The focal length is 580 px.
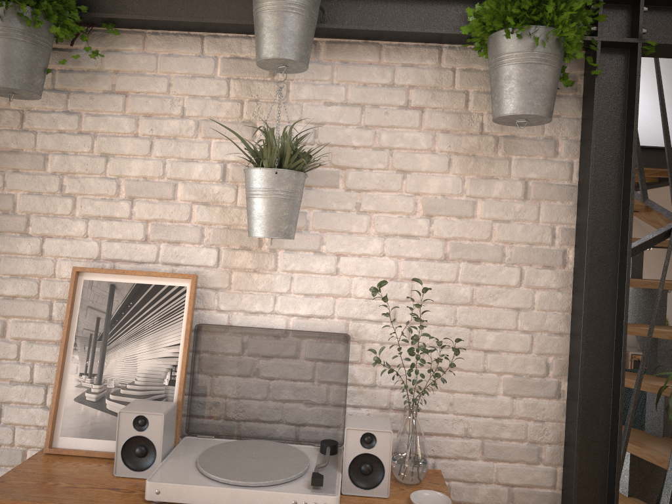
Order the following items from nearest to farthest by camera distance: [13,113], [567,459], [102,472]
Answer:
[102,472]
[567,459]
[13,113]

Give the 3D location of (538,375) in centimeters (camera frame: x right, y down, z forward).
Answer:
(66, 48, 189)

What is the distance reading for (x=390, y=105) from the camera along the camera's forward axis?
1931 millimetres

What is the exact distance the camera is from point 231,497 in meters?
1.50

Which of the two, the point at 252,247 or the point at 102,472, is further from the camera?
the point at 252,247

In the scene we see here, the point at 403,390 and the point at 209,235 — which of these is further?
the point at 209,235

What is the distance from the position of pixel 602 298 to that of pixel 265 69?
4.22 ft

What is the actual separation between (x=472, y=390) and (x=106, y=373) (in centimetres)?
118

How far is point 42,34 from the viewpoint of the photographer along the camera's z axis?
1.78m

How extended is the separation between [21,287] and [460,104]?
5.23 ft

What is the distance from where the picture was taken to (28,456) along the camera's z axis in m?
1.95

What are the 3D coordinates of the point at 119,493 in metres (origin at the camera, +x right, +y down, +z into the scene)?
(-0.58, 0.72, 1.56)

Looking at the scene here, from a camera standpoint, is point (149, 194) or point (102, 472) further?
point (149, 194)

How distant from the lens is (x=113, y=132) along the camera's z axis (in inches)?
77.4

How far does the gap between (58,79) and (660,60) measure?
3.75 meters

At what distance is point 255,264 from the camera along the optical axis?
194cm

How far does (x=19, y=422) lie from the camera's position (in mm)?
1954

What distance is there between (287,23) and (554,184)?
99 centimetres

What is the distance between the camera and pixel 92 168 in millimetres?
1966

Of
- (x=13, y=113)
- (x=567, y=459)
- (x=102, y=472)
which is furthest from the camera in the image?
(x=13, y=113)

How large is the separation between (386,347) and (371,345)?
0.16 feet

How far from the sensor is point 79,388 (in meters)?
1.85

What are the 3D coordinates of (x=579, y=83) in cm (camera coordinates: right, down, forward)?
(80, -47, 191)
